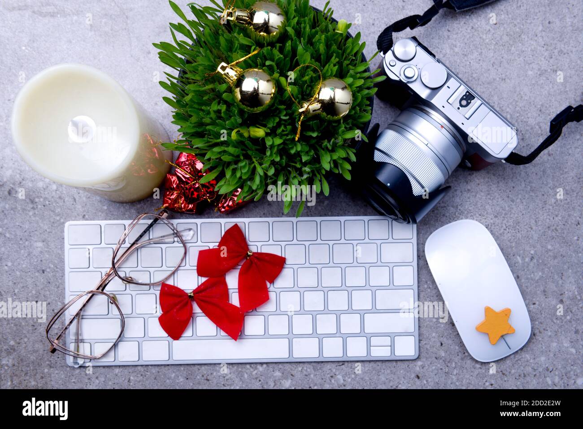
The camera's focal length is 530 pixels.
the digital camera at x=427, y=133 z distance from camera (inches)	15.2
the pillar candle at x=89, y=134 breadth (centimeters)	7.4
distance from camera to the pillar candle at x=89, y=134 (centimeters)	34.9
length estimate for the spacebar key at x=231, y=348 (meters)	0.092
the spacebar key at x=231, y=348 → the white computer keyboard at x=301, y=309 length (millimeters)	62
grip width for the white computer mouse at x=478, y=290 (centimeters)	5.7
